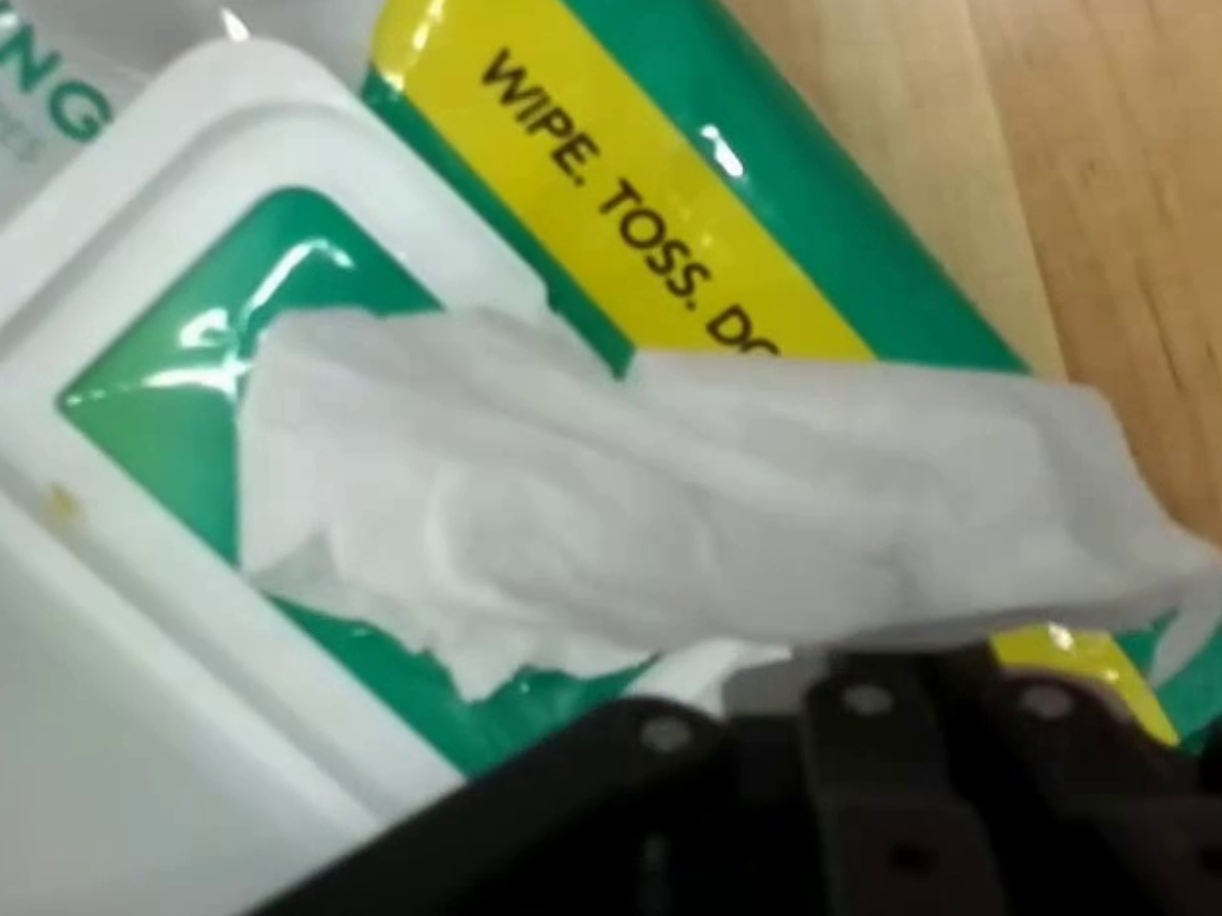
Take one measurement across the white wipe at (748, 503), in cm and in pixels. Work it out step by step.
Actual size ≈ 10.0 cm
Edge pixels: (242, 503), (1156, 503)
Apparent size = 1156 - 242 = 914 px
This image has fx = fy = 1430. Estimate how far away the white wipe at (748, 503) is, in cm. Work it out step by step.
Distance = focal length * actual size / apparent size = 1430 * 10.0 / 914 = 15.6 cm
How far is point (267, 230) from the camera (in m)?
0.168
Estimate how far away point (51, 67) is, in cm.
16.2
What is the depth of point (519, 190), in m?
0.174
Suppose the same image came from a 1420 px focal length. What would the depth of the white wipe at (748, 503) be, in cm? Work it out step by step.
Distance = focal length * actual size / apparent size = 1420 * 10.0 / 914 = 15.5 cm
